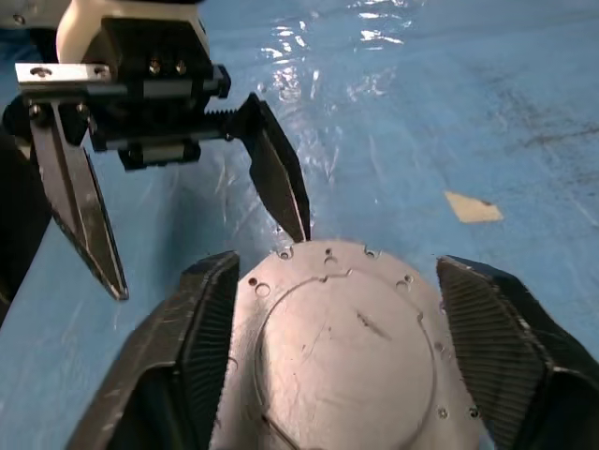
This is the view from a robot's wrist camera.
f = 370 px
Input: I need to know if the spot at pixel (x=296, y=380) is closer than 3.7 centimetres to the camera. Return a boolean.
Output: False
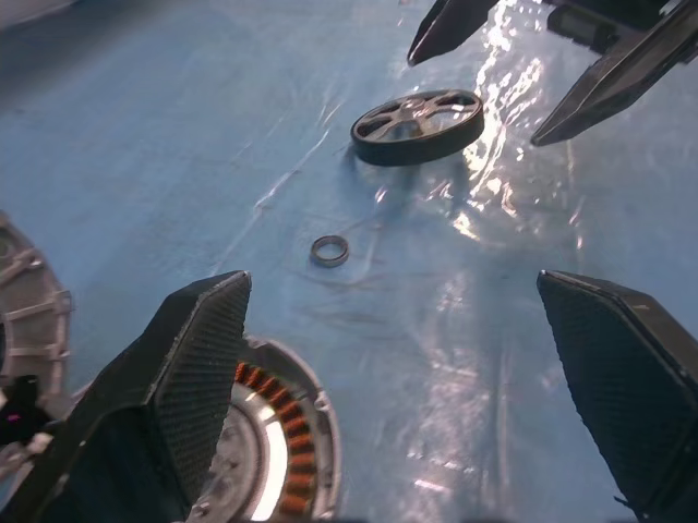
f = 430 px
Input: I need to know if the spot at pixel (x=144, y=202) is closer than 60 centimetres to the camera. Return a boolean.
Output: True
